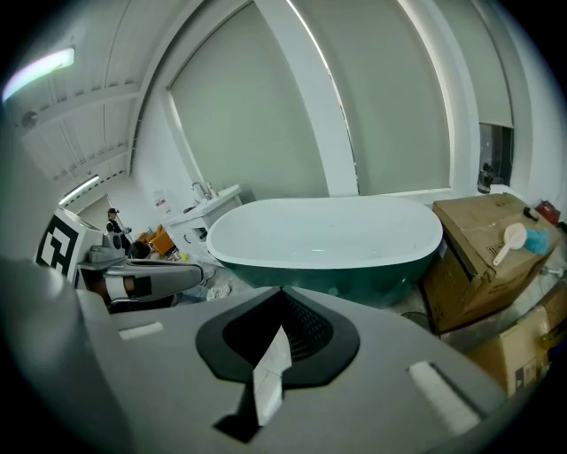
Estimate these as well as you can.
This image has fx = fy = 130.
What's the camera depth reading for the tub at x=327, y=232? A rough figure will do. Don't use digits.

Ninety-six centimetres

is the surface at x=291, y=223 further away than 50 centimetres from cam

Yes

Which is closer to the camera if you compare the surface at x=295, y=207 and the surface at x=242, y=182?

The surface at x=295, y=207

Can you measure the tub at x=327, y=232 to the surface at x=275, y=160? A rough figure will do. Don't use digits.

Seventy-two centimetres

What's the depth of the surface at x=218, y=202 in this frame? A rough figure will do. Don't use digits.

One hundred two centimetres

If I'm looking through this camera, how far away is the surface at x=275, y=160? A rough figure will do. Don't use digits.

One hundred five centimetres

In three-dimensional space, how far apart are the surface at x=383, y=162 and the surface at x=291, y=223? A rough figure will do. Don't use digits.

Eighty-one centimetres

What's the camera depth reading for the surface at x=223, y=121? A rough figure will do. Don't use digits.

One hundred centimetres

